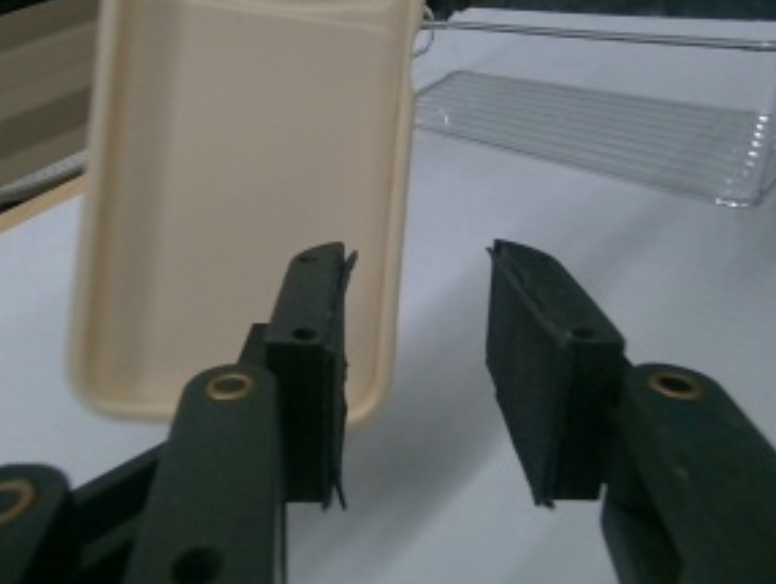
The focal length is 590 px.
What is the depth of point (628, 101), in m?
0.338
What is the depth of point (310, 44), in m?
0.177
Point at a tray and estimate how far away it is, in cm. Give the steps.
Location: (250, 110)
Opposite edges: (90, 159), (406, 185)
Span in the image = sqrt((406 - 90)**2 + (185 - 159)**2) = 317 px
True span ~ 8.6 cm
Depth = focal length * true span / span in the image = 590 * 8.6 / 317 = 16.0 cm
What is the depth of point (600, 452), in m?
0.076
